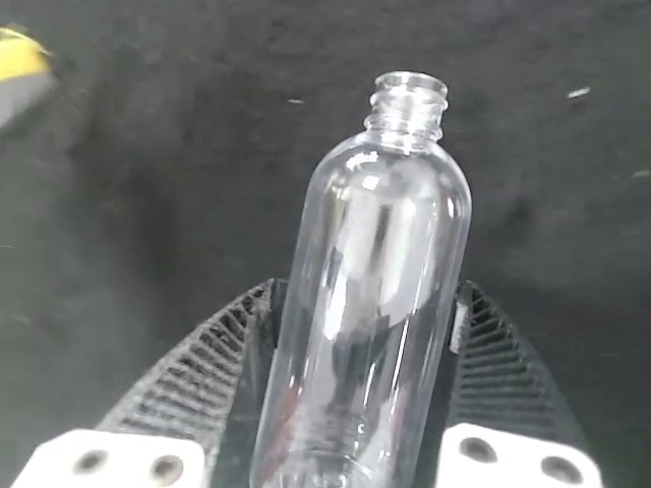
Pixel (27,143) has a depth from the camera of 0.17 m.
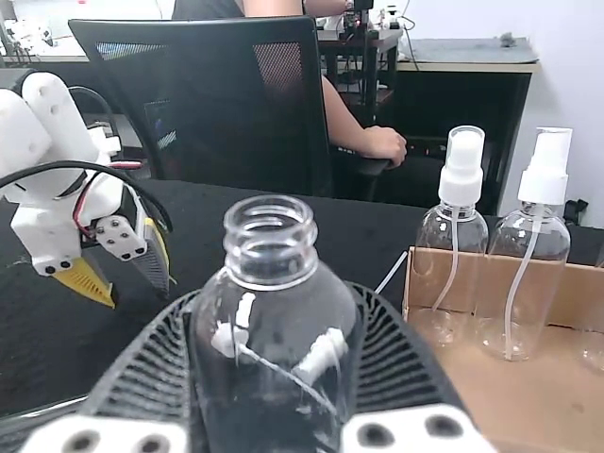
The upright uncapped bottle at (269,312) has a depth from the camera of 0.10 m.
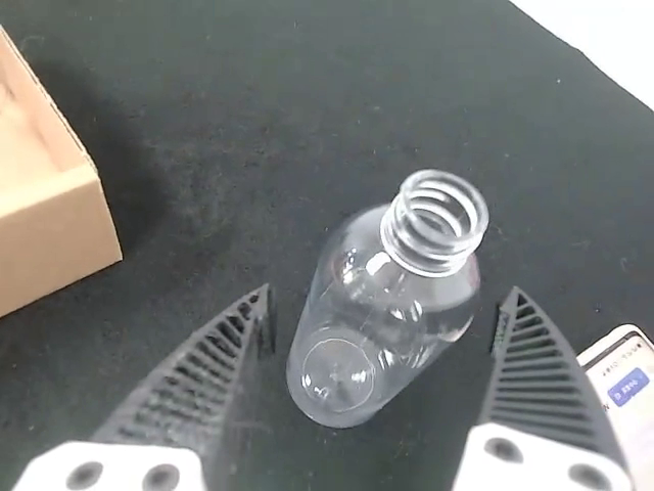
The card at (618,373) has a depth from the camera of 0.20 m.
